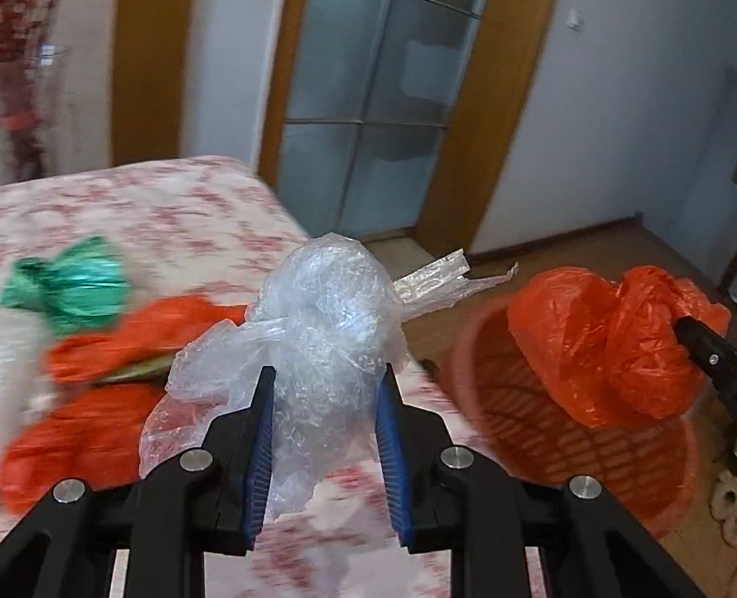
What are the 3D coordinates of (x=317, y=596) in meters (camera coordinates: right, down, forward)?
(-0.020, 0.143, 0.167)

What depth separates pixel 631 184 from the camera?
2729 mm

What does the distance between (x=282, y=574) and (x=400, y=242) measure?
1.837m

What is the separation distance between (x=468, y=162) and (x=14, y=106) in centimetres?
158.3

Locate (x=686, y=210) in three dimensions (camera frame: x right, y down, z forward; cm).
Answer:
(349.5, -87.3, 363.0)

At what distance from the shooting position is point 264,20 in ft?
2.485

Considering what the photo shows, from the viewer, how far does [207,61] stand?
29.54 inches

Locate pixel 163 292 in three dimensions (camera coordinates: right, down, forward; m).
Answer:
(-0.154, -0.004, 0.298)

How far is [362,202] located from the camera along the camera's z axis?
1717 mm

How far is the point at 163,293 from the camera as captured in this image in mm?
296

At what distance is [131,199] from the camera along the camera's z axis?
38.3 centimetres

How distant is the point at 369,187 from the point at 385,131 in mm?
248

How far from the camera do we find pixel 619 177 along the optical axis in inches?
98.44

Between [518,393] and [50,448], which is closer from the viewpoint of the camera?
[50,448]

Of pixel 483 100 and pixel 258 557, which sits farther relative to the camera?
pixel 483 100

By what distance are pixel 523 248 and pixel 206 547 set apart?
233.4 cm

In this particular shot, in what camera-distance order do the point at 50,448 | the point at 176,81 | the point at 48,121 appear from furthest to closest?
the point at 176,81 > the point at 48,121 > the point at 50,448

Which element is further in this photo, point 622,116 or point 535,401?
point 622,116

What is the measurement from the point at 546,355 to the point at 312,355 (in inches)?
5.19

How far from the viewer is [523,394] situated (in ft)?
1.663

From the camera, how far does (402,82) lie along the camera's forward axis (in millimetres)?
1432

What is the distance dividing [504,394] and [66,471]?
475 millimetres

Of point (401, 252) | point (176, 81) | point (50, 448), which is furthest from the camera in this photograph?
point (401, 252)
